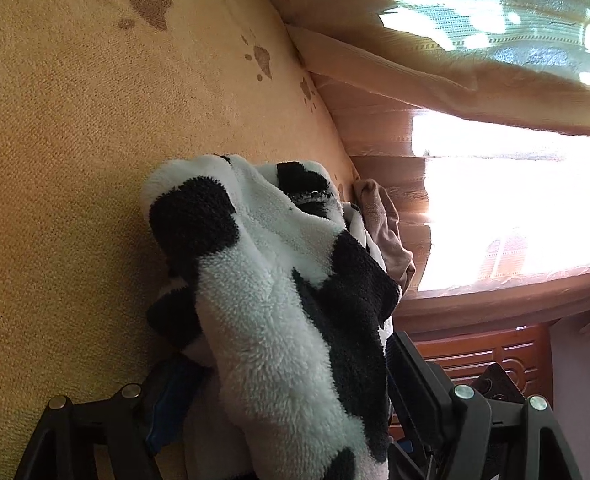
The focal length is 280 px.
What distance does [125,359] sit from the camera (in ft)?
0.293

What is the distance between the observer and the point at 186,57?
0.147 m

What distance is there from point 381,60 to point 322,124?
5.69 inches

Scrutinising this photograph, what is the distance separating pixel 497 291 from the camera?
2.885ft

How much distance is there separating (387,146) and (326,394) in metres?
0.529

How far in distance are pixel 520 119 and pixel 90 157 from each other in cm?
48.8

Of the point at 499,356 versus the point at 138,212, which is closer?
the point at 138,212

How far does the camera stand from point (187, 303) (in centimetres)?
8.8

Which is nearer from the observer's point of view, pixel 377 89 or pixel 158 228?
pixel 158 228

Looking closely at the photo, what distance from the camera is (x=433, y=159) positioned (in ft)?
1.768

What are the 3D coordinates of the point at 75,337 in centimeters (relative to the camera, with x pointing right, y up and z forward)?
(-7.7, -3.2, 7.2)

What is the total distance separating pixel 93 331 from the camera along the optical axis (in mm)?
79

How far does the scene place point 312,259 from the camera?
10.0cm

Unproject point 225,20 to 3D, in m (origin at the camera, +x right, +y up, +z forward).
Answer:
(-0.063, 0.202, 0.195)

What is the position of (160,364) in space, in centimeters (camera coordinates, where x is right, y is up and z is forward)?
(-4.9, -4.4, 8.6)

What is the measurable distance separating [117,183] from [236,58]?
172 millimetres

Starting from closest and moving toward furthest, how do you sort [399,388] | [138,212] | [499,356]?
[399,388] → [138,212] → [499,356]

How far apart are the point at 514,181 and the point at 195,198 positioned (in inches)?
28.03

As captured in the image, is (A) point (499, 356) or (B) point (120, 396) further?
(A) point (499, 356)

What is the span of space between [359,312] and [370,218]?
1.422 ft

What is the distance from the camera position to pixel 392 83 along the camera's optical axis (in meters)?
0.330

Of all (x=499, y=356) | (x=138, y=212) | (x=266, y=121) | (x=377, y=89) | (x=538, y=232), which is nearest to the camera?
(x=138, y=212)

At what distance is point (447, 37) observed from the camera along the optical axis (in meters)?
0.287
